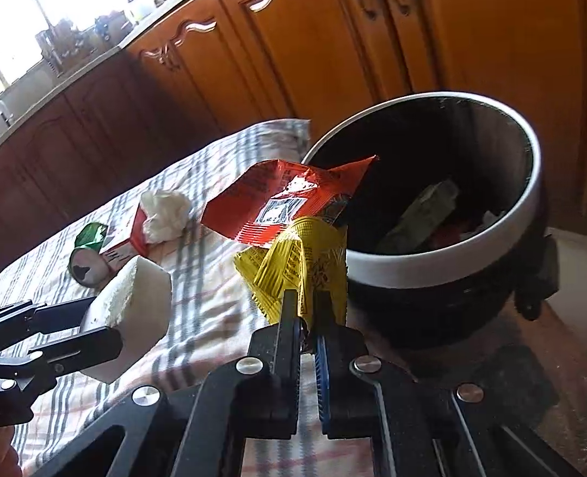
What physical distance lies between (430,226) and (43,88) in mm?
2029

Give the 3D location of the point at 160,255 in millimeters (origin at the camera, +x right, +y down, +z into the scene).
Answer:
(-139, 19, 331)

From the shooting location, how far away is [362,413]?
69mm

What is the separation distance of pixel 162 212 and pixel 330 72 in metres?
0.570

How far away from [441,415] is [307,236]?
0.247 feet

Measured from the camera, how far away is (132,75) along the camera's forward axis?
4.424 feet

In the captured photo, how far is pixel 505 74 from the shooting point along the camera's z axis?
0.447m

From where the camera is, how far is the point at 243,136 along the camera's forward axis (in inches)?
16.92

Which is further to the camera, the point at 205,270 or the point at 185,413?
the point at 205,270

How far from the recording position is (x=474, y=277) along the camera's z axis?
183 millimetres

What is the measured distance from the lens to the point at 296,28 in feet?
2.168

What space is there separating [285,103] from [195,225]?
26.21 inches

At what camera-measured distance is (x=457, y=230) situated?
32.6 cm

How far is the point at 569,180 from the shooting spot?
493 mm

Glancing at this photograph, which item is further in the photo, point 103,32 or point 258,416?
point 103,32

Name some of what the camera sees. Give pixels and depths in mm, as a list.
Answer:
- crumpled yellow wrapper [301,269]: 116 mm
- red snack wrapper [284,200]: 150 mm
- trash bin [452,252]: 170 mm

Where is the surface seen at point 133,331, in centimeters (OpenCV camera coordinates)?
(-8.4, 5.0, 15.7)

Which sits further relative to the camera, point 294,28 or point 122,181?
point 122,181
